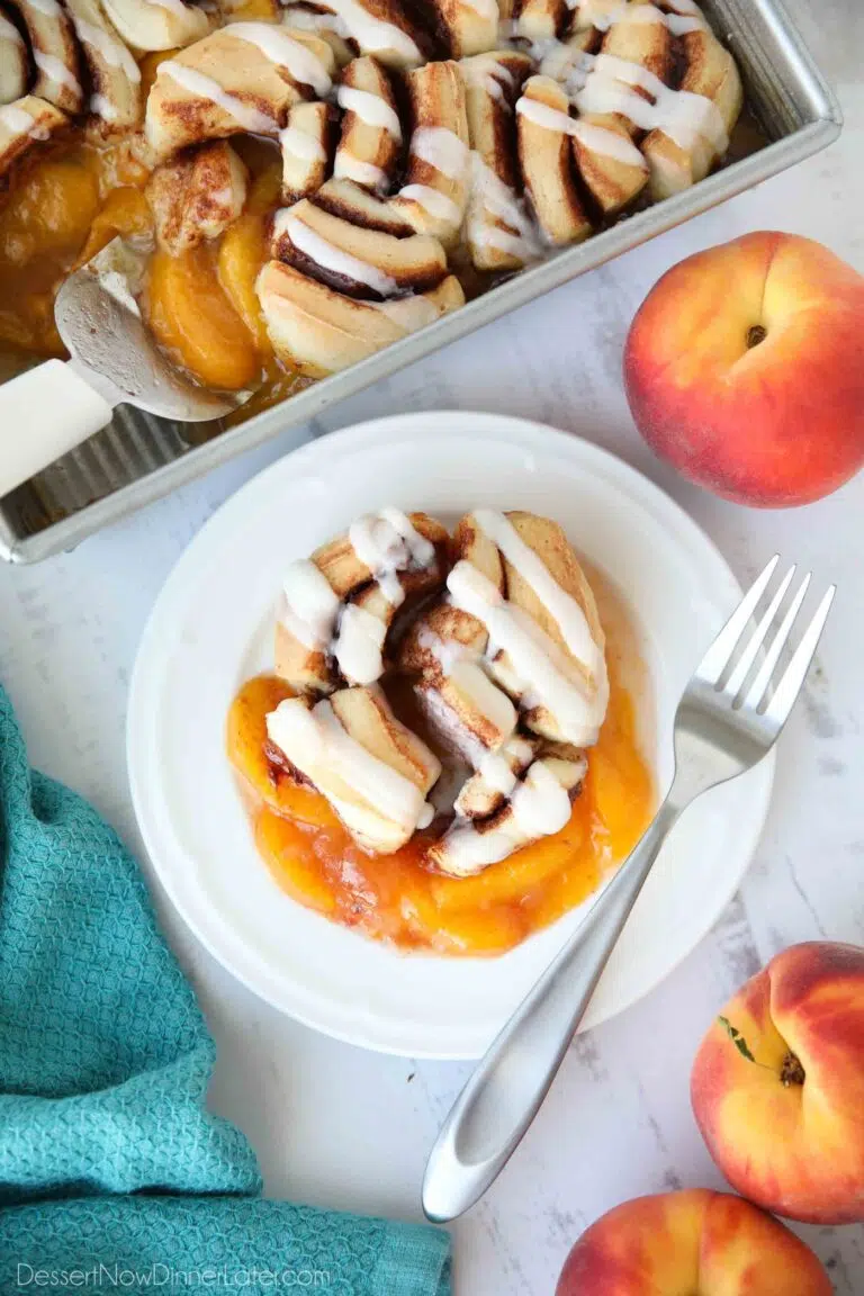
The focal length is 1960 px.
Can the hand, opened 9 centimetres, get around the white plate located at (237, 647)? nope
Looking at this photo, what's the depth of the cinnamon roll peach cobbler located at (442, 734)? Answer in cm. 54.3 centimetres
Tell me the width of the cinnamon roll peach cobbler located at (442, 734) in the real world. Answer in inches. 4.6 inches
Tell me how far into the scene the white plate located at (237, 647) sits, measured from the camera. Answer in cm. 56.5 centimetres
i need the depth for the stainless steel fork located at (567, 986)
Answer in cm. 53.0 centimetres
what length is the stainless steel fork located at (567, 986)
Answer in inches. 7.9 inches
